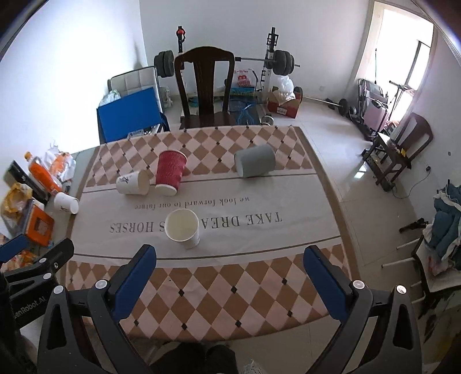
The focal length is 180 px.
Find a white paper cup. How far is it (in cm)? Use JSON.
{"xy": [181, 222], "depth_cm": 37.1}
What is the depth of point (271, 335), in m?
0.799
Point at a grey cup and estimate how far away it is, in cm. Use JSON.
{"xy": [253, 161], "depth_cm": 48.0}
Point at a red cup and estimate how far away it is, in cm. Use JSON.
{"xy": [172, 161], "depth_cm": 46.6}
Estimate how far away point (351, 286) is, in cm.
6.4
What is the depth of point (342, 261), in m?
0.395
